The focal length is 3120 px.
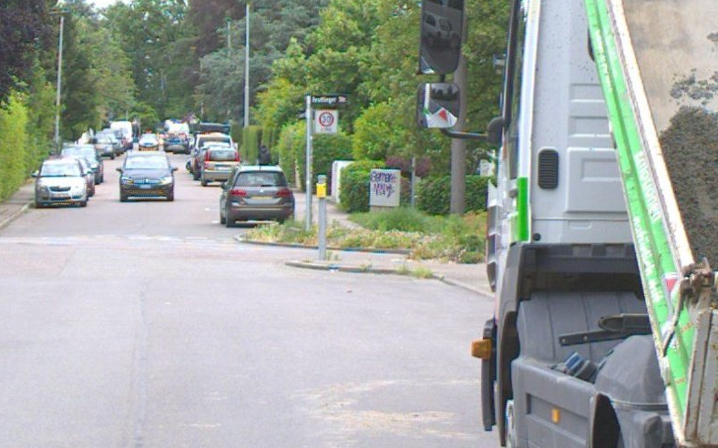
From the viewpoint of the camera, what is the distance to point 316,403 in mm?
19129

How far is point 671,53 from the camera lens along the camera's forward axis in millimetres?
9729

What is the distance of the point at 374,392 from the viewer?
66.3 ft

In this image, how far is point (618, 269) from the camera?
12384 millimetres

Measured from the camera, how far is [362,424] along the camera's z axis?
17.7 meters

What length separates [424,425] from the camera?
17.8 meters

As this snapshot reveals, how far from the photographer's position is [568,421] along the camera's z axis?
1145 centimetres

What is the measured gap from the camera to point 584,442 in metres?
11.0
